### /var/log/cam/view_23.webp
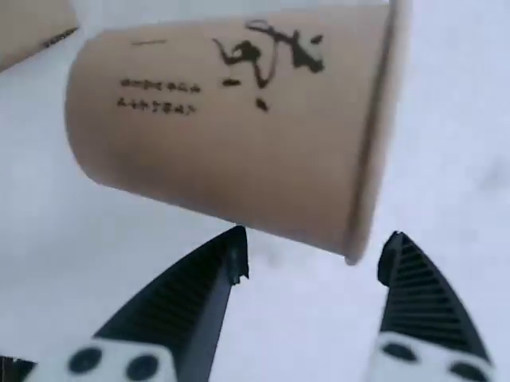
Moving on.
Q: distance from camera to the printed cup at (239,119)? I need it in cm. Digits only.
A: 8.7
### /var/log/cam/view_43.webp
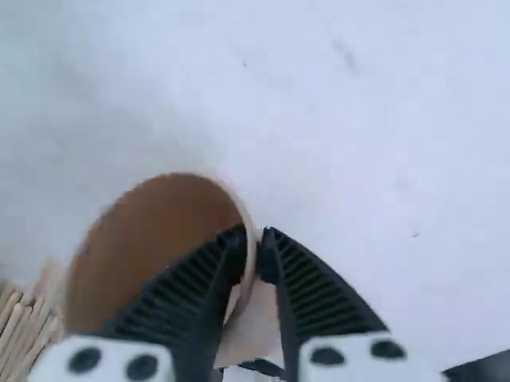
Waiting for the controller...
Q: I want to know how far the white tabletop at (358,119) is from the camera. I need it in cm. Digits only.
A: 15.6
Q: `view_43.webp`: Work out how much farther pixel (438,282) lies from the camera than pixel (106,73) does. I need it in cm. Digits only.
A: 5.3
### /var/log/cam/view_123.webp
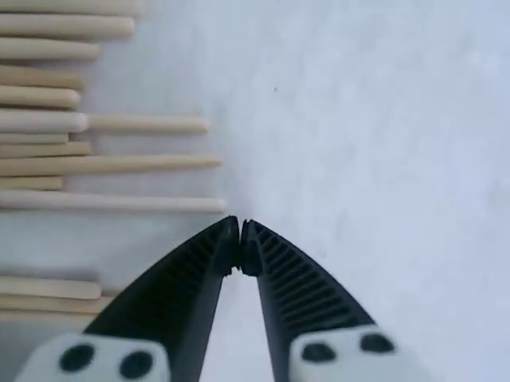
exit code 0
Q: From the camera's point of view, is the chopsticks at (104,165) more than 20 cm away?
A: No
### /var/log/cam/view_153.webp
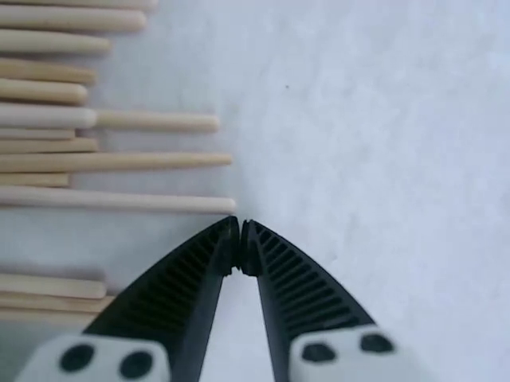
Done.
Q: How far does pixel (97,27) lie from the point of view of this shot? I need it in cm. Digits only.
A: 11.0
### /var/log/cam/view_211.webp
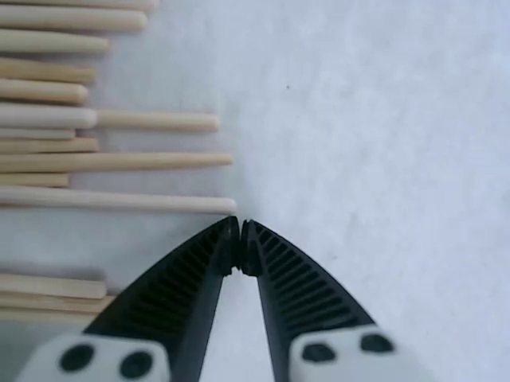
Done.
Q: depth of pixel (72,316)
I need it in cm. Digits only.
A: 12.8
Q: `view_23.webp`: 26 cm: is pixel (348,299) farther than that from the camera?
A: No
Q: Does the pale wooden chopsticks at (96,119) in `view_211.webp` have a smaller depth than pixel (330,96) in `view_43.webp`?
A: Yes
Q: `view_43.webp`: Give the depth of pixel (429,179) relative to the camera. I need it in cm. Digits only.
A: 17.0
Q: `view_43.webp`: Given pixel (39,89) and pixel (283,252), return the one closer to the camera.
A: pixel (283,252)
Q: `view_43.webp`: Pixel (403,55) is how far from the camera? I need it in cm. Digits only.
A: 14.1
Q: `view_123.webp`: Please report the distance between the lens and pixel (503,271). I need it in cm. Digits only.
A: 15.2
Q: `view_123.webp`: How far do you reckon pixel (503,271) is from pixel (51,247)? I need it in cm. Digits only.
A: 17.9
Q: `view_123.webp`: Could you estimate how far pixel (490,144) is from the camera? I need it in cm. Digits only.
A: 14.1
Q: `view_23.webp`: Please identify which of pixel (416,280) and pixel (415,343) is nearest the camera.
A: pixel (415,343)
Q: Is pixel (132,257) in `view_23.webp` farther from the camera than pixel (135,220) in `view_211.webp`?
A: Yes
